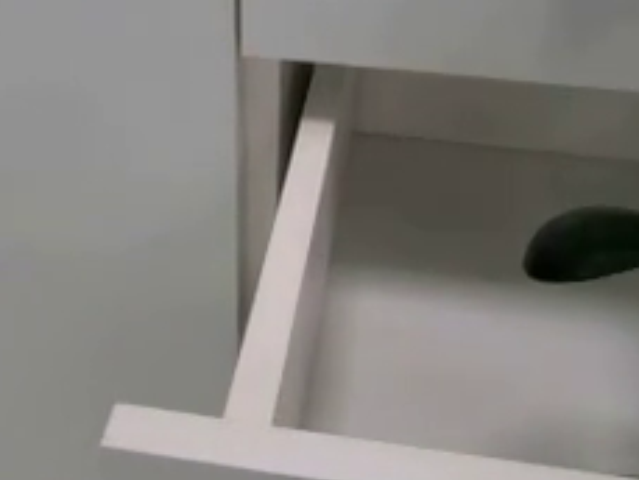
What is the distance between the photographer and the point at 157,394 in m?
0.612

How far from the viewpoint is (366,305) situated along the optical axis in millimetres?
576

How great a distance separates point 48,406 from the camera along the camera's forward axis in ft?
2.083

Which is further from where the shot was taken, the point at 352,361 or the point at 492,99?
the point at 492,99

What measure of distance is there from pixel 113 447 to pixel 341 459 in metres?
0.071

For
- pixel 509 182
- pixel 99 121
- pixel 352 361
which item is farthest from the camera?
pixel 509 182

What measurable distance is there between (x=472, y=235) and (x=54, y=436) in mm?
332

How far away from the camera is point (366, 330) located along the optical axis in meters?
0.562

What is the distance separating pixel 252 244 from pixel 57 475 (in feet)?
0.933

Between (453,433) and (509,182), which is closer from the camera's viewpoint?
(453,433)

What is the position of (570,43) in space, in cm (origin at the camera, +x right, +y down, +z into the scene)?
(11.4, -9.0, 43.6)

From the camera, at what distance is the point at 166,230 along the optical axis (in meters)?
0.526

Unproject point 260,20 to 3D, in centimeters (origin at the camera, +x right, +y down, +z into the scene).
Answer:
(-3.0, -10.4, 44.5)

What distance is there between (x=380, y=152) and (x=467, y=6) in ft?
0.876

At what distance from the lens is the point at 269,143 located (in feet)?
1.607

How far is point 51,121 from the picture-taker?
0.491m

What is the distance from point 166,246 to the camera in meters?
0.535

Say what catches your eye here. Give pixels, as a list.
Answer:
- spoon (612, 246)
